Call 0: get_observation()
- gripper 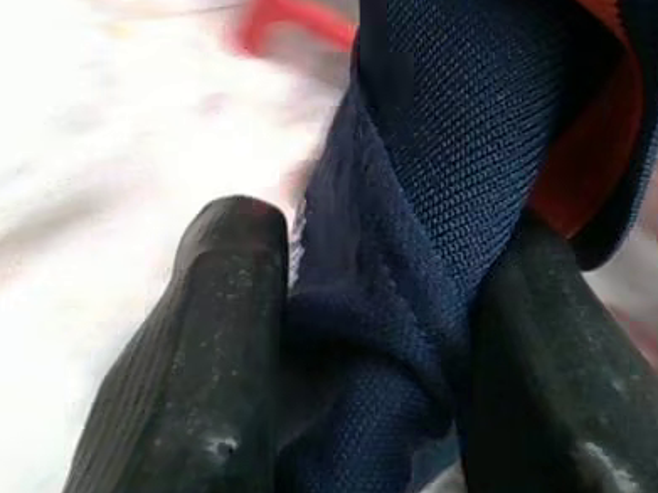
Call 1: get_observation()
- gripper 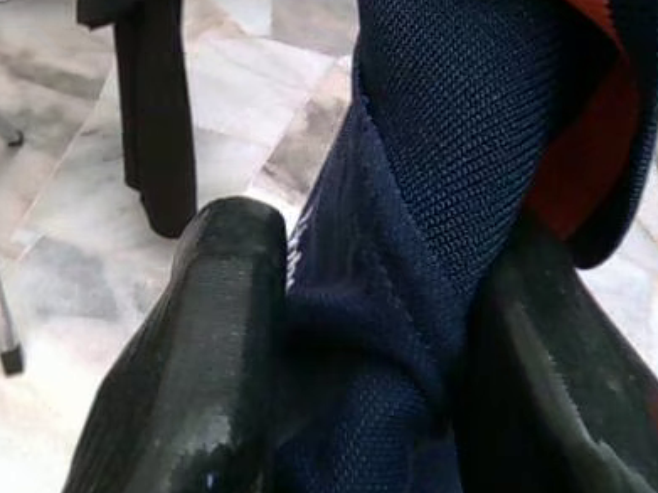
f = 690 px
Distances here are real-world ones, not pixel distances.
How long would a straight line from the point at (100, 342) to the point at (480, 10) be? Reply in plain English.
Straight line: 89cm.

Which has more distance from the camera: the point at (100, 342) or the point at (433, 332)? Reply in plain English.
The point at (100, 342) sits farther back.

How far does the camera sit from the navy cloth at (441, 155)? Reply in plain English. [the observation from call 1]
7cm from the camera.

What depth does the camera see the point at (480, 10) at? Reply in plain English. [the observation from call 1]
Around 7cm.

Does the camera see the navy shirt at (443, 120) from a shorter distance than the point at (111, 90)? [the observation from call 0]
Yes

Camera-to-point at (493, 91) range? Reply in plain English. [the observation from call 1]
Somewhere near 7cm.

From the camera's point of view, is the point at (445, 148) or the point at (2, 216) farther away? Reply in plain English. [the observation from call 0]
The point at (2, 216) is the farther one.

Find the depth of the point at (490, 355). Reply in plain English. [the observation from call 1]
Roughly 7cm.

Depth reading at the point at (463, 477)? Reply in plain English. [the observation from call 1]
Roughly 7cm from the viewpoint.

